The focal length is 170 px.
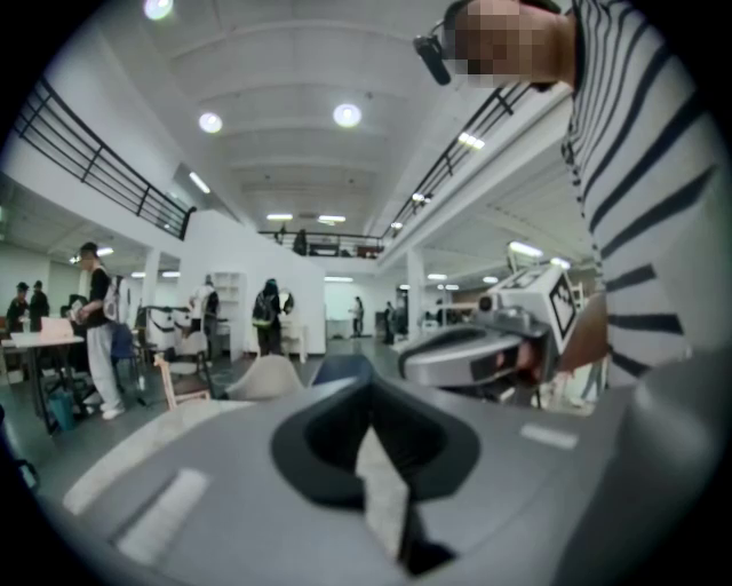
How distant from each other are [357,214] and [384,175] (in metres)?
3.081

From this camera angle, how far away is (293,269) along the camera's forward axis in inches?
144.43

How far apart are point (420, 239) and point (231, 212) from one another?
678.1 centimetres

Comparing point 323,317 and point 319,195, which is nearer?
point 323,317

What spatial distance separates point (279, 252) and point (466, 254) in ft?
14.790

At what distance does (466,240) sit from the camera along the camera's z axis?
10.507 feet

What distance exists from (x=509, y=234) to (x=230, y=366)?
561.2cm

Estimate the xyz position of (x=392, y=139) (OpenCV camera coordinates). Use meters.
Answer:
(0.749, -4.373, 3.935)

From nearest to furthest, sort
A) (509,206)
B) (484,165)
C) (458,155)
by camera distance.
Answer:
(484,165) < (509,206) < (458,155)

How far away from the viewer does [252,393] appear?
33.26 inches

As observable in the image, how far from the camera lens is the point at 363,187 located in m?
6.010

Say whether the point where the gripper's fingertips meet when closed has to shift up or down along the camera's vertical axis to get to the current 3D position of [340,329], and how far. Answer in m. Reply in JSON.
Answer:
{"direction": "down", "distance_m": 1.176}

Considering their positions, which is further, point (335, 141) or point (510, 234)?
point (335, 141)

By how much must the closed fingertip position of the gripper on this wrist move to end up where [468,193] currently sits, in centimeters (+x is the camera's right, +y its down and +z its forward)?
(118.9, -121.2, 158.9)

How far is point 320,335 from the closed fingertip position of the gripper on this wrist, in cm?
384.7

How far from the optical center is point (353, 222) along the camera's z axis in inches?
334.08

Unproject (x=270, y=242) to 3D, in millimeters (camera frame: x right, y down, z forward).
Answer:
(-2184, -1145, 3552)

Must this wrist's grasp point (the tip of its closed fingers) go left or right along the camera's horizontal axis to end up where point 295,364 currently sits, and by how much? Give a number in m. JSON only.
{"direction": "left", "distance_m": 1.379}

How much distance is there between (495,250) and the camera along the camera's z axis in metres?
3.527

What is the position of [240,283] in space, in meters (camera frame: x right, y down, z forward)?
(-2.718, -0.196, 3.251)

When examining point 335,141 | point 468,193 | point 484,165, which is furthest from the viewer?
point 335,141

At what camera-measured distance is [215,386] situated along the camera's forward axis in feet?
5.731

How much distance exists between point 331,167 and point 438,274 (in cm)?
504.0

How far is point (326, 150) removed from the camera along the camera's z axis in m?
4.321

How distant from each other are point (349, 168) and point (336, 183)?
2.766ft

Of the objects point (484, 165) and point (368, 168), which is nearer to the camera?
point (484, 165)

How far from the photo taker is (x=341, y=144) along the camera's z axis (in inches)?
163.79
